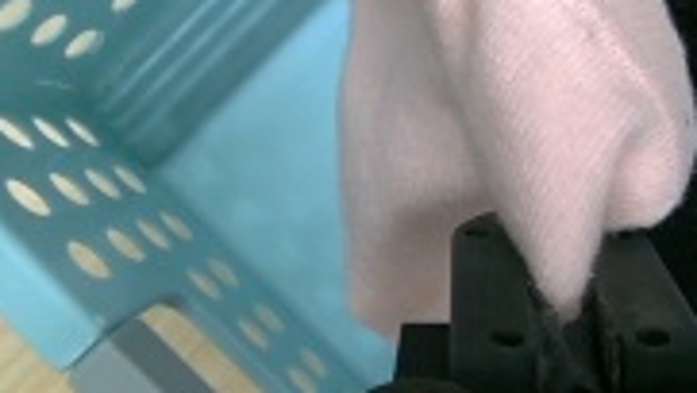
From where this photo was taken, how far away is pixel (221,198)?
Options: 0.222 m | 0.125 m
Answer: 0.222 m
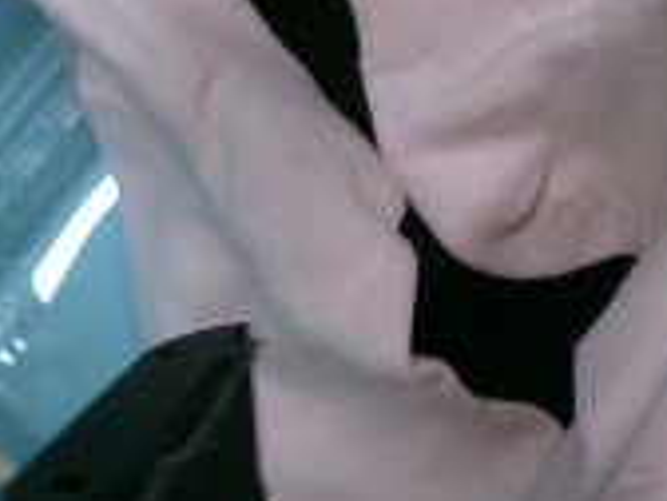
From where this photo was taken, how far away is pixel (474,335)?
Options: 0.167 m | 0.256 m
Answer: 0.167 m
